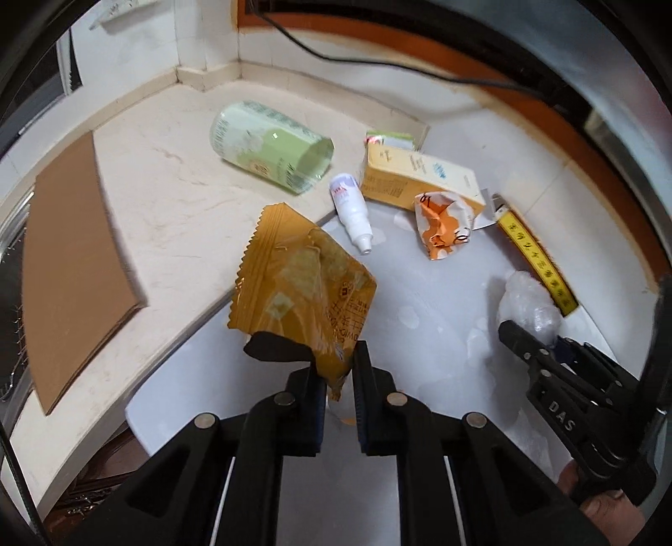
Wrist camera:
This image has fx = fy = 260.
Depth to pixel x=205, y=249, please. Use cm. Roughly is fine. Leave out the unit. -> 19
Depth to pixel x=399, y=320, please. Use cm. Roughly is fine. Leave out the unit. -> 18
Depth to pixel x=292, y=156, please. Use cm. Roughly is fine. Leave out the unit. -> 18
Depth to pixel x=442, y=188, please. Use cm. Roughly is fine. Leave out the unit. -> 19
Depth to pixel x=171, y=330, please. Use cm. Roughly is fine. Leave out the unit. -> 15
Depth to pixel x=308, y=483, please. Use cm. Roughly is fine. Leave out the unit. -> 12
